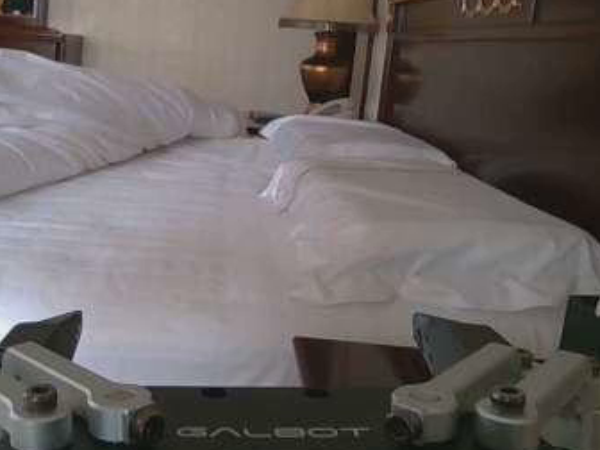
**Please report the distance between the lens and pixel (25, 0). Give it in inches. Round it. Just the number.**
155

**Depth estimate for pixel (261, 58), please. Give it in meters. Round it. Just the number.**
4.17

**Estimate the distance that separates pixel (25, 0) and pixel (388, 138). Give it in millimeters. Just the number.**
2969

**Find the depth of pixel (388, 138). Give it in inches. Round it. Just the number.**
75

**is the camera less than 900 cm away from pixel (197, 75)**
Yes.

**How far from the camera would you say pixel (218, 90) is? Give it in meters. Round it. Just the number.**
4.19

